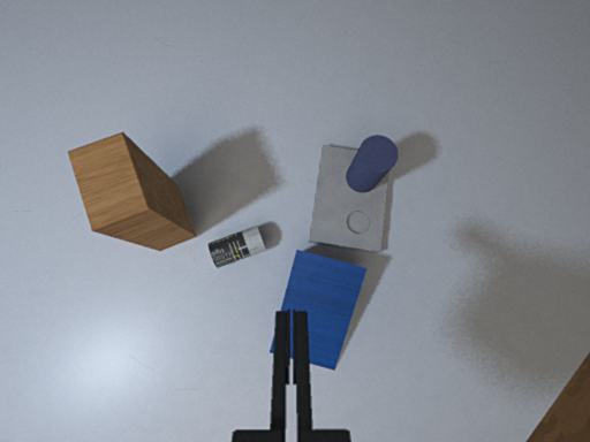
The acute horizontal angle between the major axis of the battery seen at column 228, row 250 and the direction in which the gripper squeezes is 21°.
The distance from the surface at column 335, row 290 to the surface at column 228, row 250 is 11cm.
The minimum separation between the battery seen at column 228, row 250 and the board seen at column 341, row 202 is 4cm.
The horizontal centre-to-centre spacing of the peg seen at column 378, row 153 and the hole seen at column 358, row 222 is 5cm.
